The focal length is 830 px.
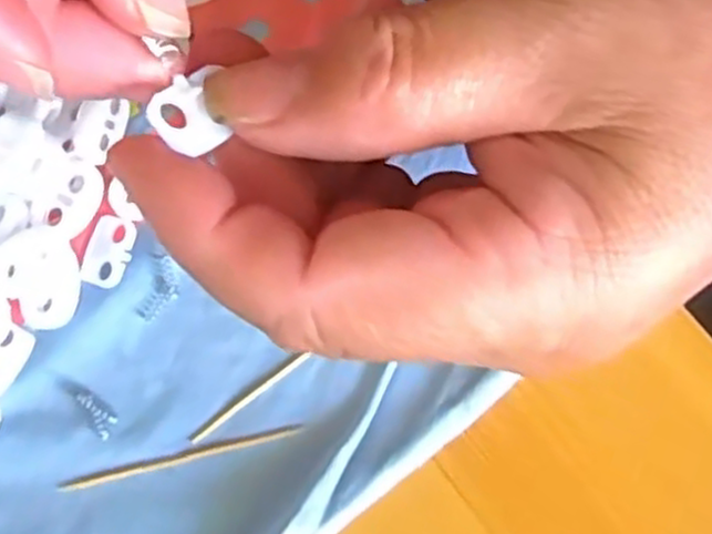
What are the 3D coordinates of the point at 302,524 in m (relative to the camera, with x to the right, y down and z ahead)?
(-0.013, 0.059, 0.197)

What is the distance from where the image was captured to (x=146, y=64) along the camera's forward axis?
0.13 metres

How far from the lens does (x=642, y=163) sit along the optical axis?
0.389 ft

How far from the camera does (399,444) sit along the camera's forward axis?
0.20 m

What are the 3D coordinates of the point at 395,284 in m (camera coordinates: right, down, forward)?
(0.005, 0.002, 0.115)

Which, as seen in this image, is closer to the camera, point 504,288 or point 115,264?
point 504,288

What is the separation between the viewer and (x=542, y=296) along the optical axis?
0.12 meters

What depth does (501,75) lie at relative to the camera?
12.3 cm

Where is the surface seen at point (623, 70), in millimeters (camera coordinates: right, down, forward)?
(40, -29, 121)

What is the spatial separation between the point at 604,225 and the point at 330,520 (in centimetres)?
11.3

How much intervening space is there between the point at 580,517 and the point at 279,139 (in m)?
0.13

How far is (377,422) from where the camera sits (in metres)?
0.21

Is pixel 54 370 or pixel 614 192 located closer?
pixel 614 192

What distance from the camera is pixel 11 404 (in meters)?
0.21

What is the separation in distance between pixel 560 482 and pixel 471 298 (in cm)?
11.0

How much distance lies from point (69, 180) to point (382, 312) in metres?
0.13

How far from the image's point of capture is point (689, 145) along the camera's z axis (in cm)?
11.9

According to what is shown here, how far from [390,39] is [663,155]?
44 millimetres

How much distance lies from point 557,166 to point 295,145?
41 millimetres

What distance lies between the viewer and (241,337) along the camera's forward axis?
215 millimetres

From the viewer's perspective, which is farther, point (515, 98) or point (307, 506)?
point (307, 506)
